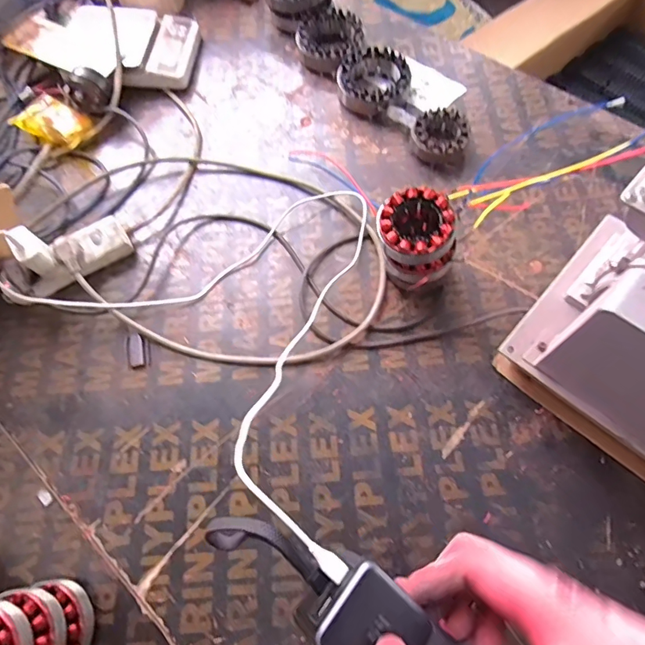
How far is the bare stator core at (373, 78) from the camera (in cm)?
74.0
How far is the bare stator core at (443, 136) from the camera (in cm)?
68.7
